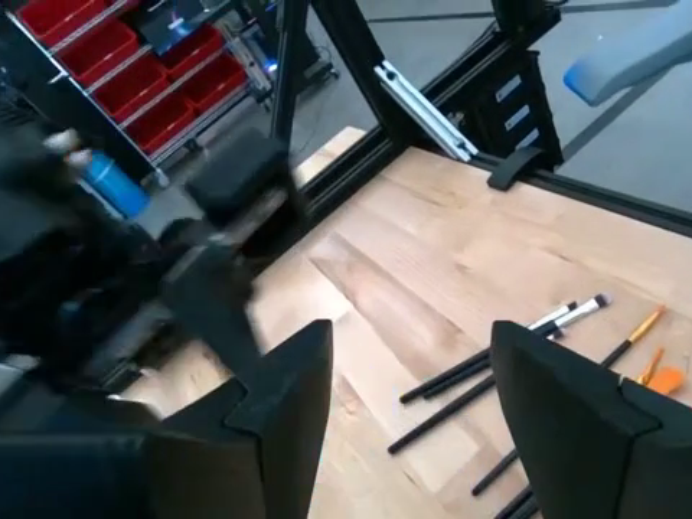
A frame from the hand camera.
Quick check: how far is pixel <290, 444> from pixel <648, 244> (cm)?
approximately 33.2 cm
Which is the more distant of pixel <449, 149> and pixel <290, 444>?
pixel <449, 149>
distance from camera to pixel <39, 39> (cm)?
approximately 353.1 cm
Check: pixel <648, 244> nearer than 52 cm to camera? Yes or no?
yes
Pixel <449, 149> is how far from pixel <444, 140> (cm)?
approximately 1.1 cm
